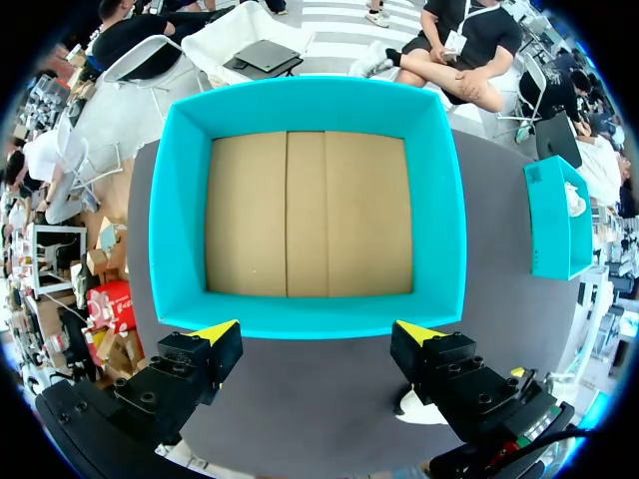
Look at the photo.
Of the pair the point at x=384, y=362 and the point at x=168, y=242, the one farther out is the point at x=384, y=362.
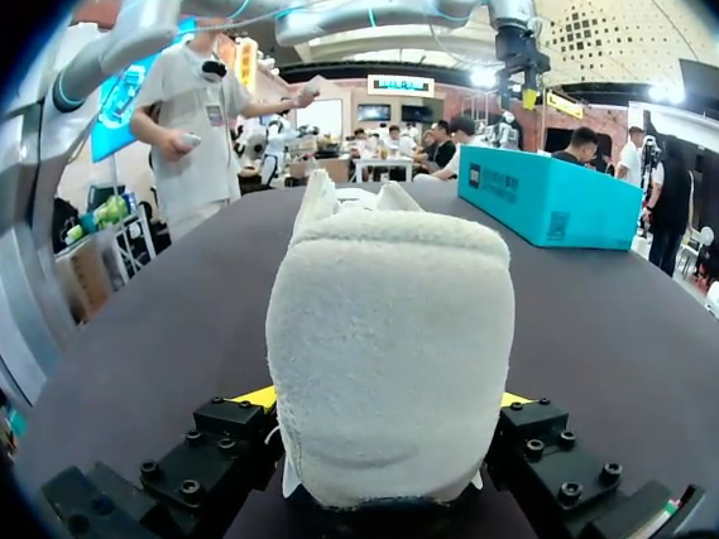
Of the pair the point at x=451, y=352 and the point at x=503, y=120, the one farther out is the point at x=503, y=120.
